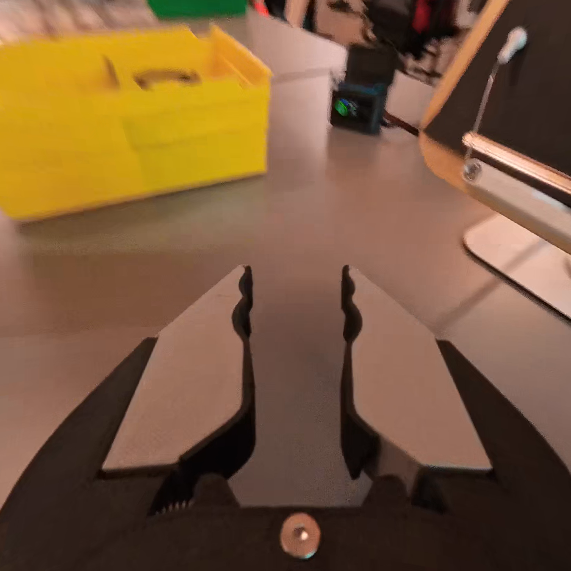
(1) So how far away from us is point (99, 314) in this picture? [centimeters] Number only.
Solution: 26.8
(2) So how far away from us is point (87, 366) in this picture? [centimeters] Number only.
Solution: 23.6
(3) So how far away from us is point (542, 7) in this picture? [centimeters] Number only.
Solution: 22.0
(4) So how far away from us is point (392, 317) in this picture? [centimeters] Number only.
Solution: 10.0
